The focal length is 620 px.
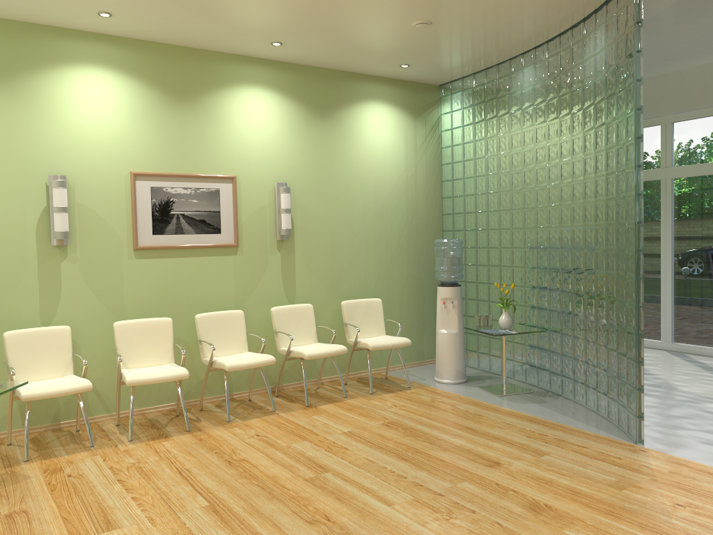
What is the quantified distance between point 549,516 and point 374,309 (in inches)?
140

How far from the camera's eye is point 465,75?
23.0ft

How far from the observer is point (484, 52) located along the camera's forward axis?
20.1 feet

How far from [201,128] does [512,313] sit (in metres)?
3.66

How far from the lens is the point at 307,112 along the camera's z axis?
6.44 meters

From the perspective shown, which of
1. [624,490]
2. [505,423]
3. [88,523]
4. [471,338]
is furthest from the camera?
[471,338]

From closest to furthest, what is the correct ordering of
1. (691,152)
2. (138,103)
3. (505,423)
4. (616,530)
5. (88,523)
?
(616,530), (88,523), (505,423), (138,103), (691,152)

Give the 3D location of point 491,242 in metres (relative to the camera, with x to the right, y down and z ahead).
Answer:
(1.48, -0.28, 6.79)

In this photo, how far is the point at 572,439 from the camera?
4.62m

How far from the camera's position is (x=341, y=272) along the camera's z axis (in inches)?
265

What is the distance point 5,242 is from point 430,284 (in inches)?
177

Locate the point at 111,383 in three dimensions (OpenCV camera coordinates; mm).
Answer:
(-2153, 1020, 5431)

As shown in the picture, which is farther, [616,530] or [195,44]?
[195,44]

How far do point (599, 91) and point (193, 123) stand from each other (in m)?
3.59

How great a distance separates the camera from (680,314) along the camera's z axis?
25.7 feet

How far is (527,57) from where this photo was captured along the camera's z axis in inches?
242

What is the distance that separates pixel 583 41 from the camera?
5282 millimetres

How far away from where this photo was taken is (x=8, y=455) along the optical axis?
456 centimetres

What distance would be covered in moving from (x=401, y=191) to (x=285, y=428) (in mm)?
3233

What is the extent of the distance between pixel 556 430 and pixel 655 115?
4935 mm

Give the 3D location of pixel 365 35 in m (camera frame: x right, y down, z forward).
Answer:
(0.08, -2.08, 5.52)

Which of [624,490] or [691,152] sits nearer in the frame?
[624,490]

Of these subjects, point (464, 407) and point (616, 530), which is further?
point (464, 407)
